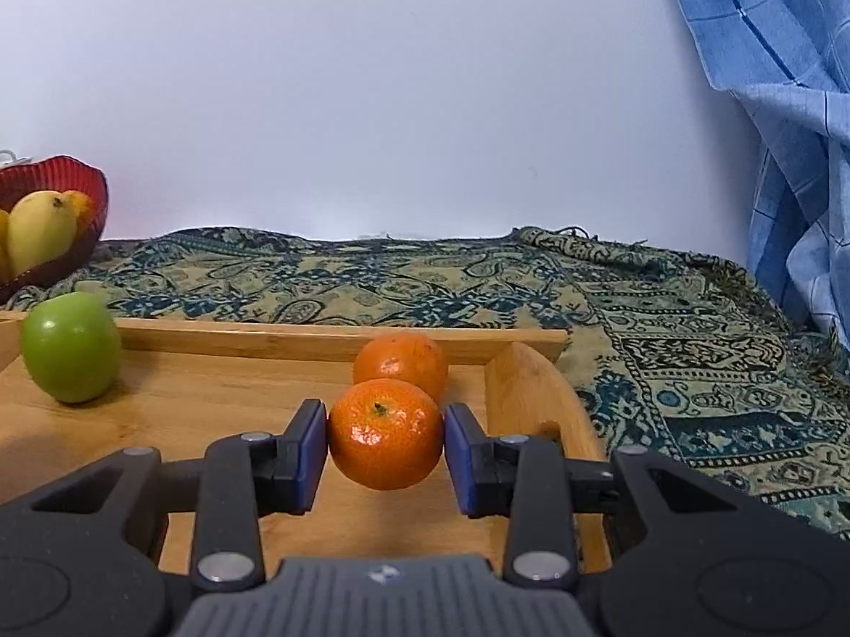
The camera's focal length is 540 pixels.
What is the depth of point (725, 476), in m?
0.198
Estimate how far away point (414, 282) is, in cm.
42.9
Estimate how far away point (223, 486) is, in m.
0.078
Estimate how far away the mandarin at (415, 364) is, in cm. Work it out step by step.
Physical size ~ 4.1 cm
Edges: (359, 352), (448, 372)
Size in pixels = sqrt((448 - 359)**2 + (372 - 352)**2) = 91 px
Depth = focal length * physical size / size in pixels = 540 * 4.1 / 91 = 24.3 cm
